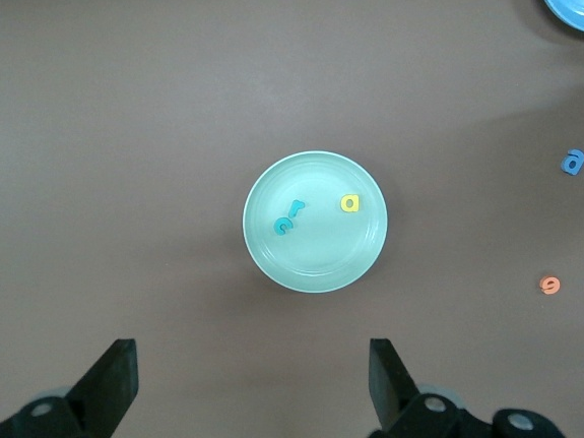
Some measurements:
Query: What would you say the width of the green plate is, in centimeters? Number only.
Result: 19.7
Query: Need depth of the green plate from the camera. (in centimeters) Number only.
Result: 56.0
